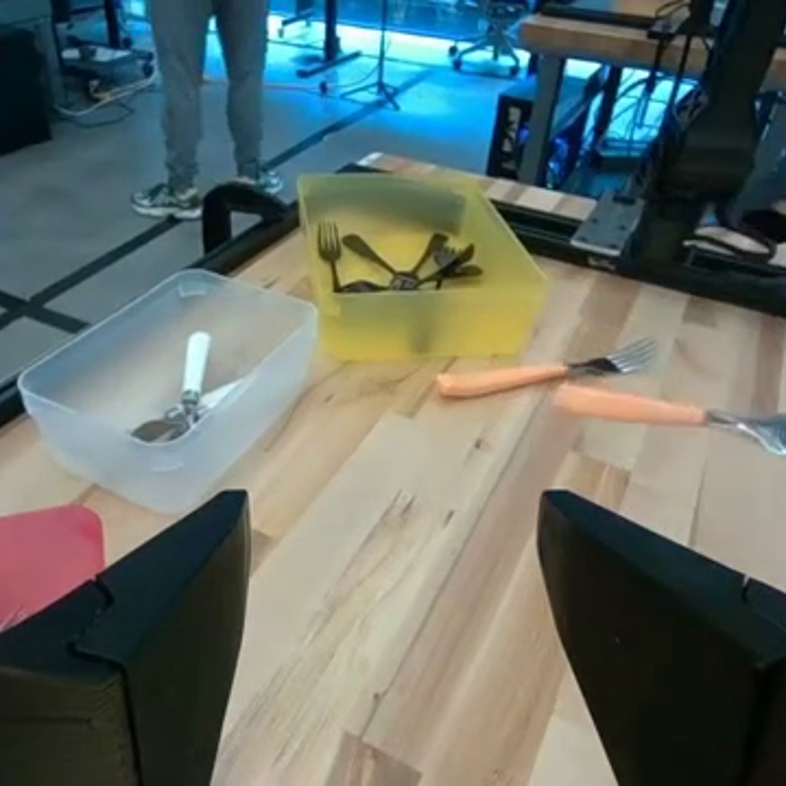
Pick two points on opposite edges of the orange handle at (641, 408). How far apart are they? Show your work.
Actual span ≈ 11.3 cm
Opposite edges: (553, 397), (705, 417)
Span in pixels = √((705 − 553)² + (417 − 397)²) = 153 px
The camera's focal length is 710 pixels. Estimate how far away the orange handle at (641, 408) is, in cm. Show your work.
Depth = focal length × actual span / span in pixels = 710 × 11.3 / 153 = 52.4 cm
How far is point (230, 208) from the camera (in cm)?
76.1
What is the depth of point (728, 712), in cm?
6.4
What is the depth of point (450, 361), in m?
0.59
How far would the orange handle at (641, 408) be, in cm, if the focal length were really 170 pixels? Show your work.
Depth = focal length × actual span / span in pixels = 170 × 11.3 / 153 = 12.6 cm
